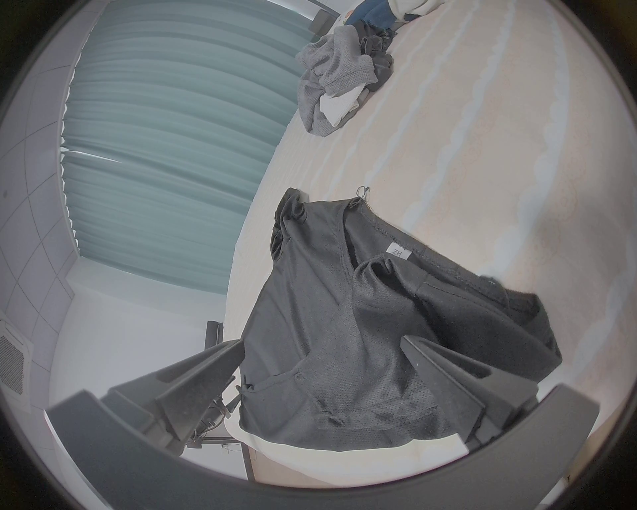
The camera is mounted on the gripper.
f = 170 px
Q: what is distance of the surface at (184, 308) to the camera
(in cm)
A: Depth: 194.7 cm.
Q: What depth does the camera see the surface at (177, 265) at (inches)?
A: Depth: 72.6 in.
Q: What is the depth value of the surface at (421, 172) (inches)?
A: Maybe 5.1 in.
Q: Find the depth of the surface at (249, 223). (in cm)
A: The depth is 99.2 cm.
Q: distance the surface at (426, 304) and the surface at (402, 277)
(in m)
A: 0.024 m
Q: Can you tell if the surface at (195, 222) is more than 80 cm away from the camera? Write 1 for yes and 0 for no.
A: 1
